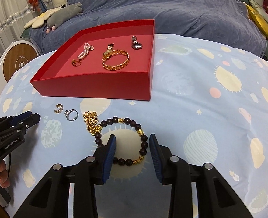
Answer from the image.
Tell me if the surface at column 86, row 54 is farther away than the red box at column 98, row 88. Answer in JSON. Answer: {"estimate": true}
At what distance from the camera does the surface at column 109, row 105 appear in inches? Answer in JSON. Answer: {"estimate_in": 6.5}
At what distance from the camera does the surface at column 95, row 51 appear in inches? Answer in JSON. Answer: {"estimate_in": 10.6}
I'd like the distance from the camera to the surface at column 119, row 127. Give it in inches. Answer in JSON. Answer: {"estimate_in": 5.7}
